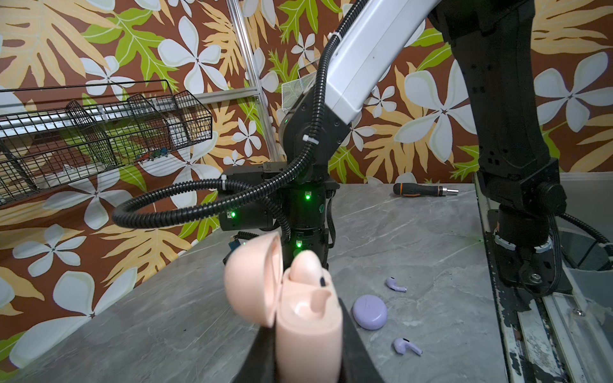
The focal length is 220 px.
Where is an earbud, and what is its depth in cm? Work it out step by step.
Pixel: (401, 343)
Endpoints: (393, 345), (417, 347)
Apparent span = √((417 - 393)² + (347 - 345)²) = 24 px
Physical span ≈ 2.9 cm
Distance from the camera = focal length · physical span / apparent span = 220 · 2.9 / 24 = 26.6 cm
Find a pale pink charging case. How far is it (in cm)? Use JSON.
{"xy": [271, 299], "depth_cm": 6.7}
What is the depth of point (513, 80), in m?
0.242
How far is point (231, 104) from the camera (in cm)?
81.4
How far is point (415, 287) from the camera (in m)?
0.353
